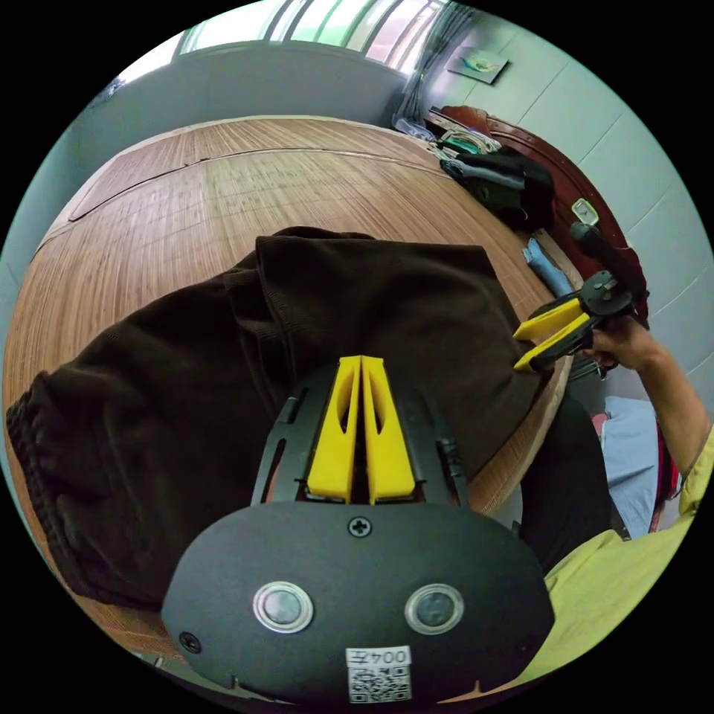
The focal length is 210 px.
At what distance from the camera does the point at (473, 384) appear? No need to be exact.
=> 8 in.
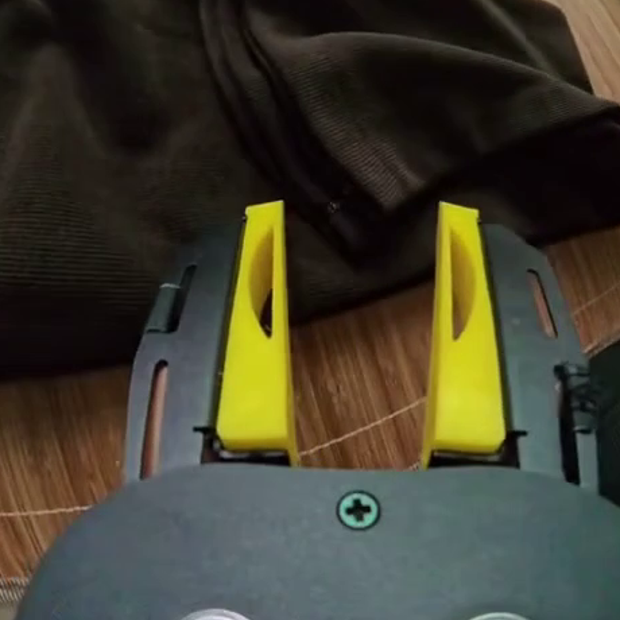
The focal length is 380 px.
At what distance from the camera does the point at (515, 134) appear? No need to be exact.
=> 8 in.
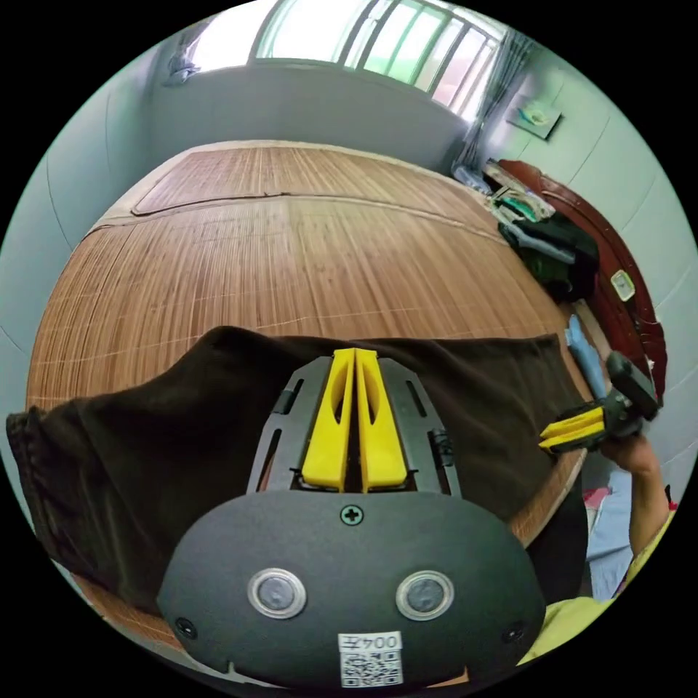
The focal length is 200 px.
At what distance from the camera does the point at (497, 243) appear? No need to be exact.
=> 26 in.
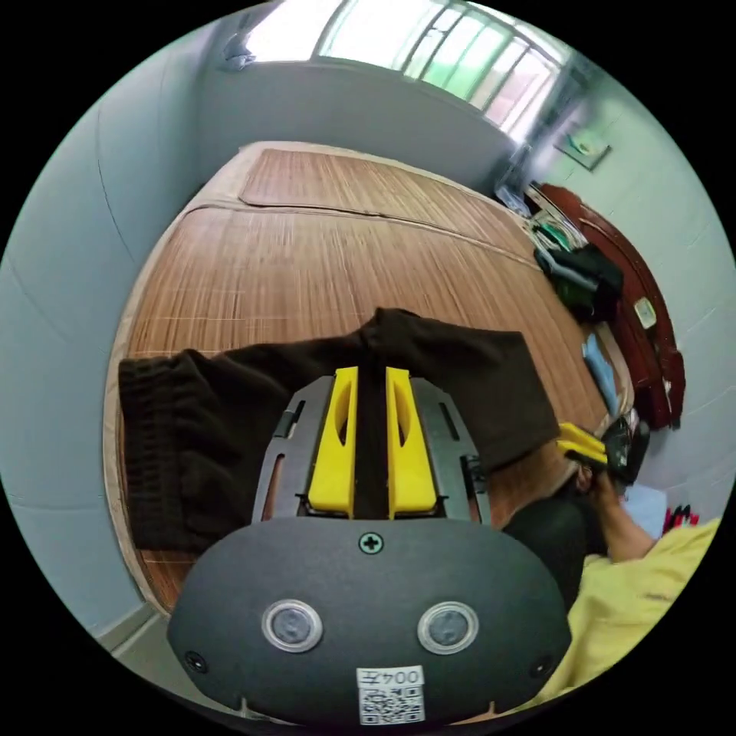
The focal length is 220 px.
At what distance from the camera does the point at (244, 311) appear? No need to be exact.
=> 12 in.
